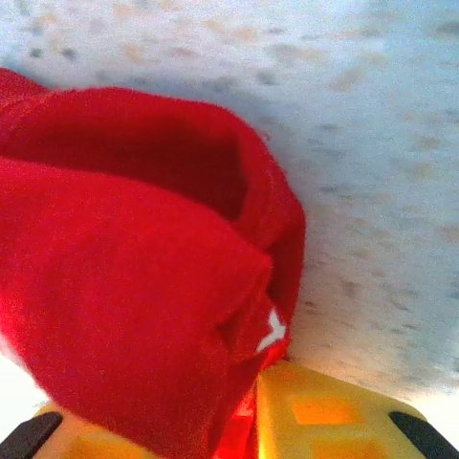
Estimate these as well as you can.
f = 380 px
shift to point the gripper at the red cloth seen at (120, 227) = left: 14mm, up: 50mm
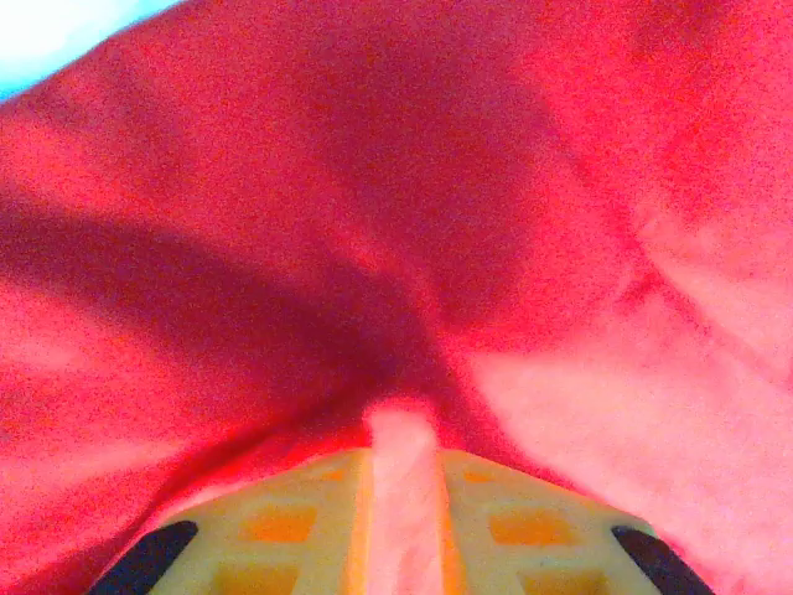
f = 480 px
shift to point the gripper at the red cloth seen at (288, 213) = left: 22mm, up: 45mm
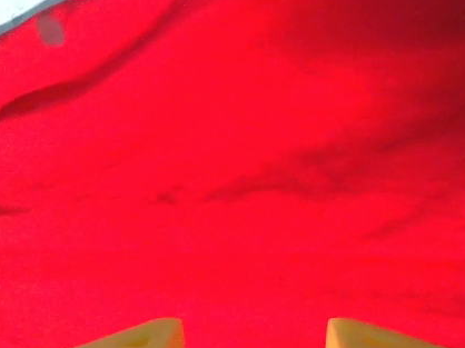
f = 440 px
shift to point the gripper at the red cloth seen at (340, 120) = right: 29mm, up: 26mm
